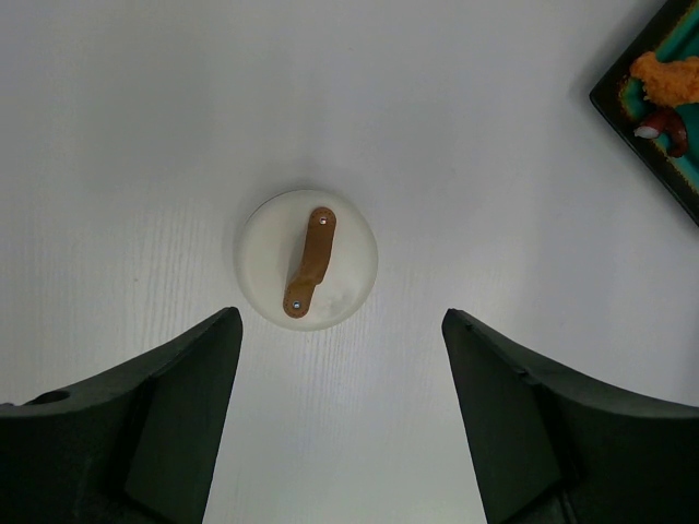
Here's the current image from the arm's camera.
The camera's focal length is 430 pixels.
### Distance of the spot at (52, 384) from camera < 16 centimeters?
No

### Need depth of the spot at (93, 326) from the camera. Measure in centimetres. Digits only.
31.0

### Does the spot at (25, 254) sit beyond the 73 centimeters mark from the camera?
No

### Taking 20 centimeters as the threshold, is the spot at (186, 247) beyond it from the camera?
Yes

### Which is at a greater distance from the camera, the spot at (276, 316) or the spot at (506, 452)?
spot at (276, 316)

